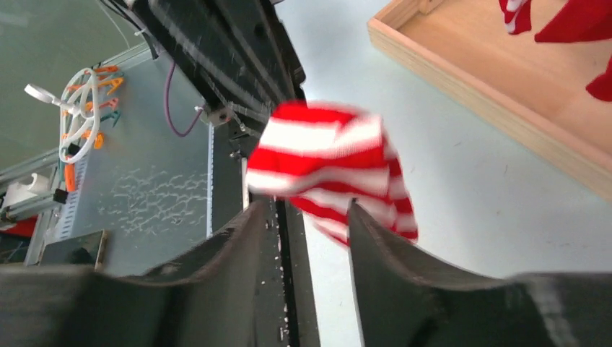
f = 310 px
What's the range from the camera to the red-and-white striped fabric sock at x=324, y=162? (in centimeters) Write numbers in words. Fourteen centimetres
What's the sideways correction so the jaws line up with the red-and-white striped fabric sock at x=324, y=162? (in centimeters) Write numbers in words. One centimetre right
